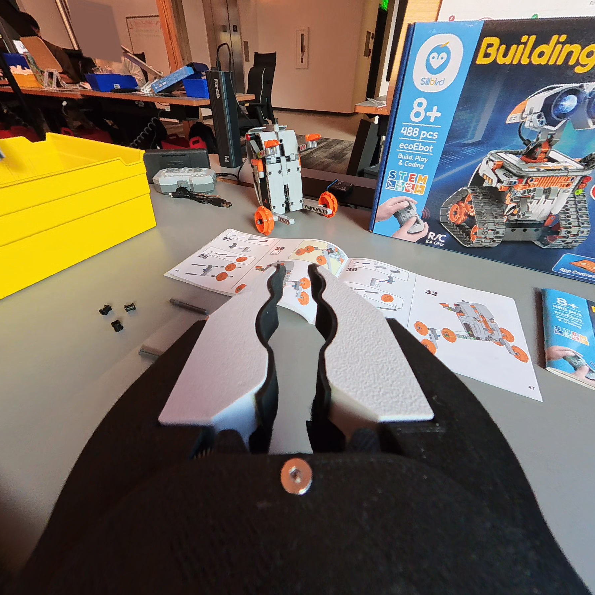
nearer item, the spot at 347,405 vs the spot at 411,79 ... the spot at 347,405
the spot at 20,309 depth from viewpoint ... 26.5 cm
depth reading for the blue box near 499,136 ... 26.4 cm
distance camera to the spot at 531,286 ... 30.1 cm
